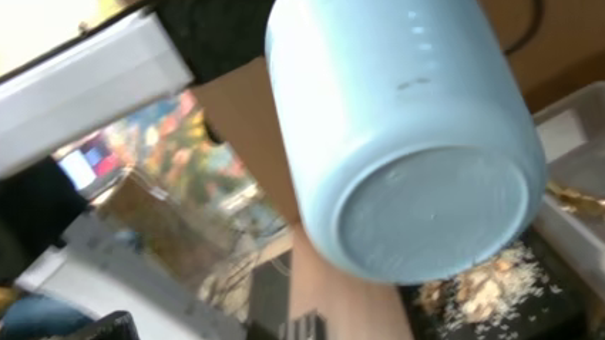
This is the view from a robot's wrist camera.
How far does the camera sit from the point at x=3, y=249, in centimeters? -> roughly 37.6 cm
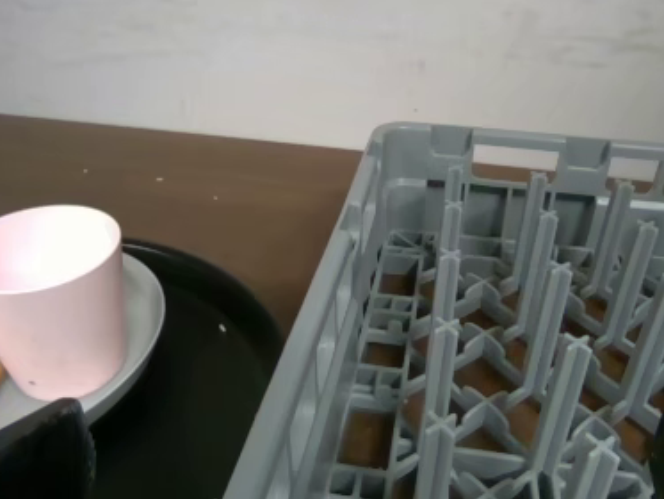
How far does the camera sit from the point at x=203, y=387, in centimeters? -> roughly 33.9 cm
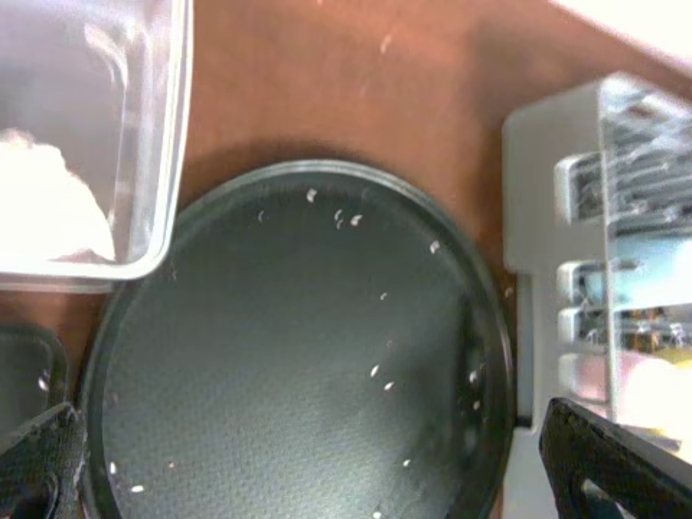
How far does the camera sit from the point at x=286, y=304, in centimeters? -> roughly 35.9 cm
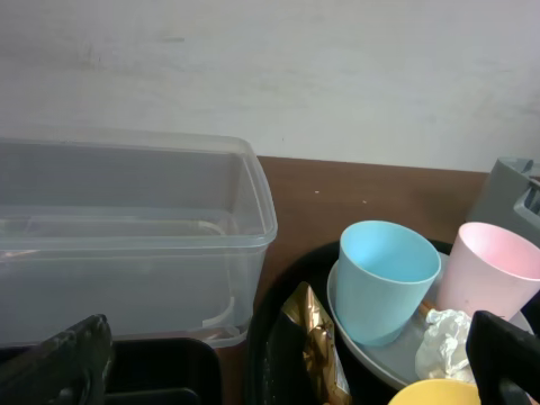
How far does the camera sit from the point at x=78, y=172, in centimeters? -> roughly 40.0 cm
